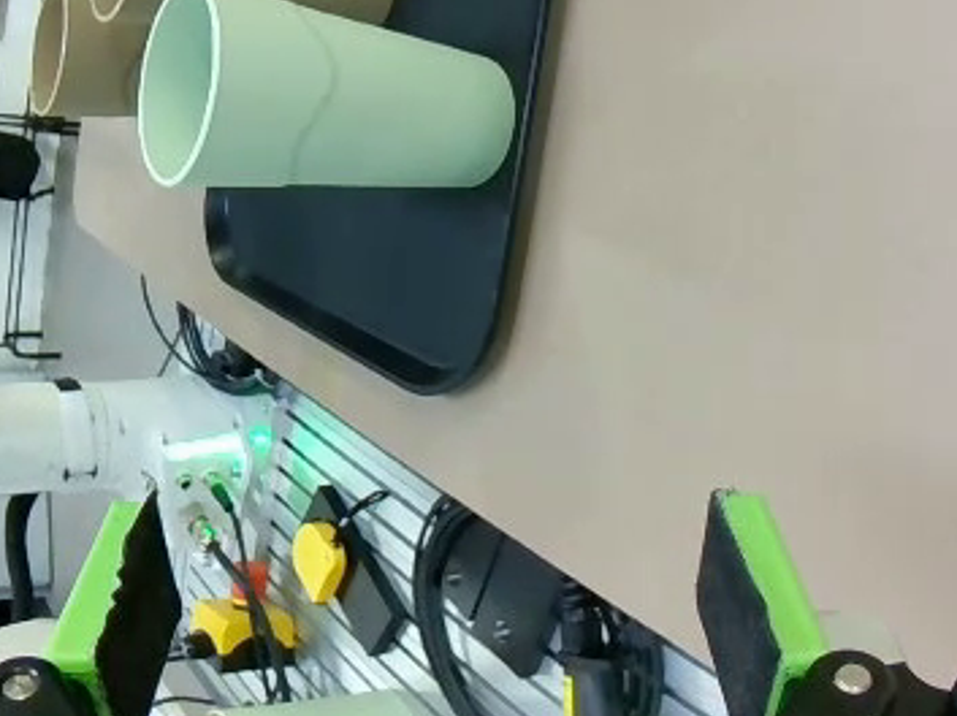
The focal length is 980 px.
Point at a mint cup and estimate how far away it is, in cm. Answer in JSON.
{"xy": [329, 120], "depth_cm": 39.8}
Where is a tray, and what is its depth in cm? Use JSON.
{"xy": [435, 269], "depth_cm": 51.1}
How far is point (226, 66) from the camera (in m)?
0.36
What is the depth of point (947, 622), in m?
0.28
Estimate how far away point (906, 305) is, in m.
0.30
